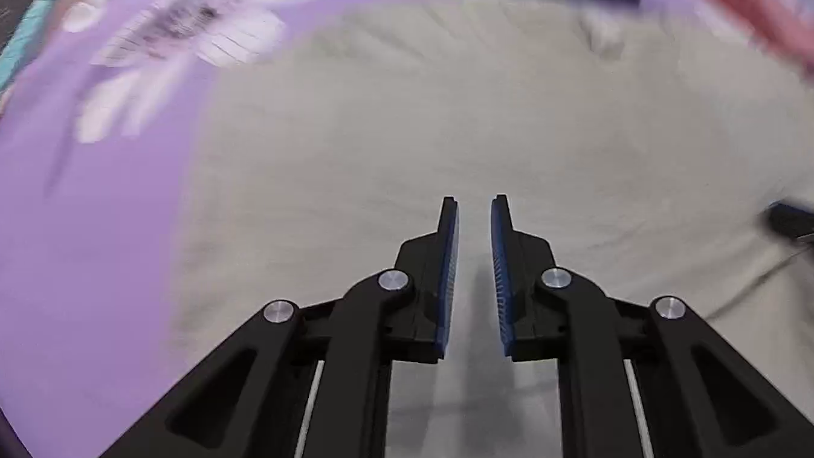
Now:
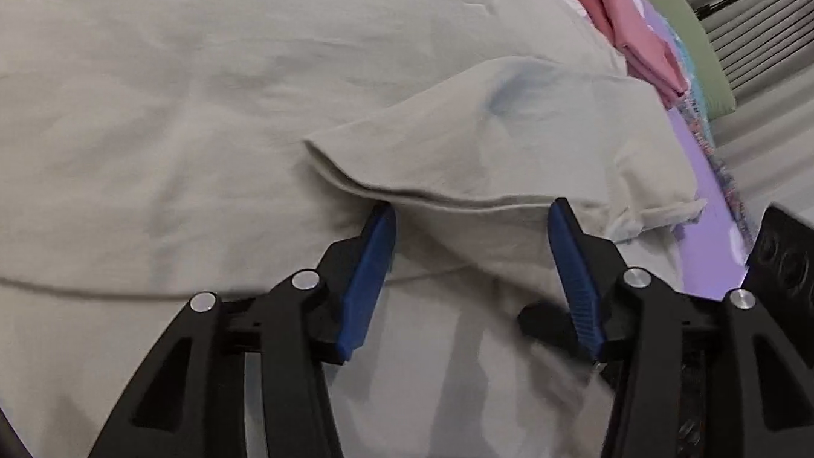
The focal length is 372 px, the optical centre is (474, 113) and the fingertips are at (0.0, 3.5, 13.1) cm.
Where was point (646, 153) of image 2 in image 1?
out of view
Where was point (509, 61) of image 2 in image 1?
[709, 119]
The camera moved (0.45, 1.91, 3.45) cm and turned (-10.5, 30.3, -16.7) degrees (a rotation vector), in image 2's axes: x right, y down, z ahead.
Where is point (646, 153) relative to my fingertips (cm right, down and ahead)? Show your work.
In image 1: out of view, so can't triangulate
Depth ≈ 28.5 cm
Right of the camera ≈ 14.3 cm
Down from the camera ≈ 3.3 cm
From the fingertips = (right, down, depth) - fingertips = (14.3, 3.3, 28.5) - (0.0, 3.5, 13.1) = (14.3, -0.2, 15.4) cm
Between the fingers? no
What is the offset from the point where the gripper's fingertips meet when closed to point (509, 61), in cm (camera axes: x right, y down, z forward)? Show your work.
In image 1: (709, 119)
Lens distortion: too large to triangulate
Depth ≈ 19.6 cm
Right of the camera = (x - centre x) · depth / focal length = (509 - 474) · 19.6 / 372 = 1.8 cm
Down from the camera = (y - centre y) · depth / focal length = (61 - 113) · 19.6 / 372 = -2.7 cm
From the fingertips = (right, down, depth) - fingertips = (1.8, -2.7, 19.6) - (0.0, 3.5, 13.1) = (1.8, -6.2, 6.5) cm
Between the fingers? no
